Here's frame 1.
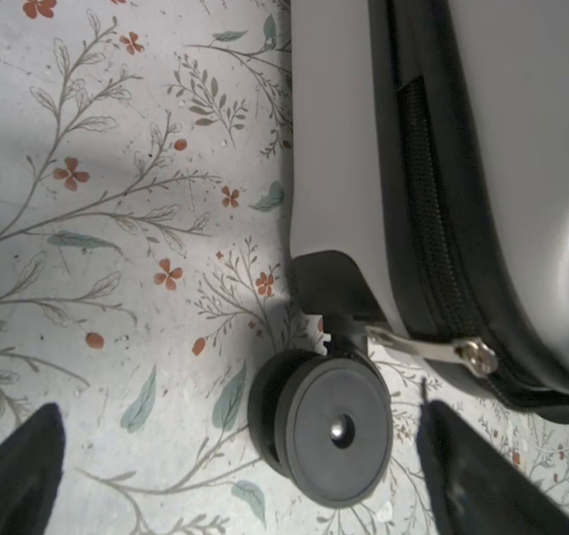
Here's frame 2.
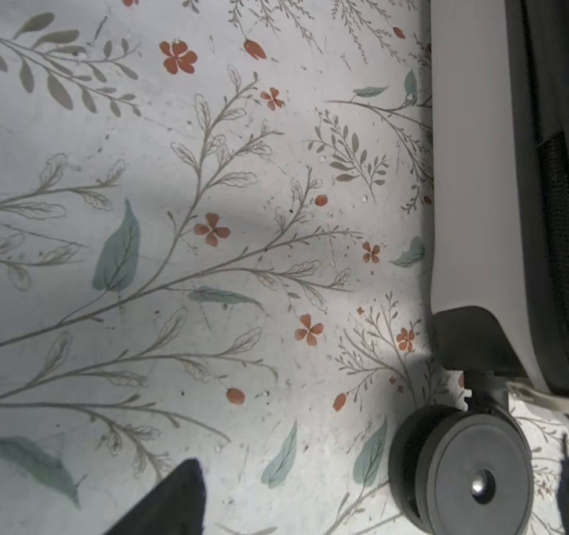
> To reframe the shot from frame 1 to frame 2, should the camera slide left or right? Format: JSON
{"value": "left"}
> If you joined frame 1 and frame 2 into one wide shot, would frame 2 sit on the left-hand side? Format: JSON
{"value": "yes"}
